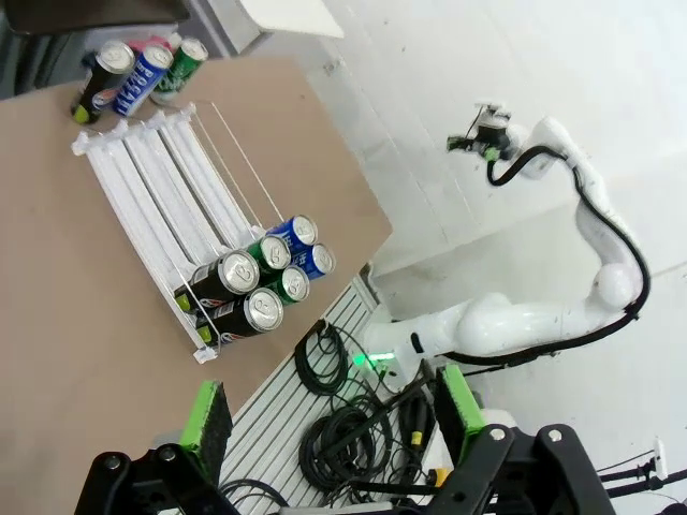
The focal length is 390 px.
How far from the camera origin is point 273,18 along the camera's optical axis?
3.325 ft

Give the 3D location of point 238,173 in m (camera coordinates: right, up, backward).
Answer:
(-0.194, 0.167, -0.711)

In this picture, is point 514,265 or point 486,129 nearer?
point 486,129

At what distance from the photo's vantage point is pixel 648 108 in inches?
50.19

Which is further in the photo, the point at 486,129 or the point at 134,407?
the point at 486,129

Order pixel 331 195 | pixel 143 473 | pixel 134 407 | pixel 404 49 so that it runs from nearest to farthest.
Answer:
pixel 143 473 → pixel 134 407 → pixel 331 195 → pixel 404 49

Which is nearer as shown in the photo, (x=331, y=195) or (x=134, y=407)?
(x=134, y=407)

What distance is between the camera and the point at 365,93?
6.225ft

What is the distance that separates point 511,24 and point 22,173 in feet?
6.083

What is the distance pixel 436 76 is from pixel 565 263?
3.697 feet

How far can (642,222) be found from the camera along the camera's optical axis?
1.505 metres

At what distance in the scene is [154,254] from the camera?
0.521 m

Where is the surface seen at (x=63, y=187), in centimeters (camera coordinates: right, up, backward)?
(-38.6, 10.3, -43.9)

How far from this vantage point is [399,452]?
3.418 ft

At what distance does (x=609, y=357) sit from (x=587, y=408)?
17.43 inches

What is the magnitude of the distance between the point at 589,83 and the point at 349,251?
1.438 metres

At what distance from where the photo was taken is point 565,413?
2.154 metres

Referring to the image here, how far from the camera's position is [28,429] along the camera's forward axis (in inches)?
12.47

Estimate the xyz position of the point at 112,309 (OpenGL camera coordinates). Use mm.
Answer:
(-305, -64, -455)

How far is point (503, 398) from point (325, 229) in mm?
2073

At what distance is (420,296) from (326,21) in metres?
1.576

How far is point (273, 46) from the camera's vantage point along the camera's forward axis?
6.495 ft

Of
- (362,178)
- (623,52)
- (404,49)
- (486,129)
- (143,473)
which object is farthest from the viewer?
(404,49)
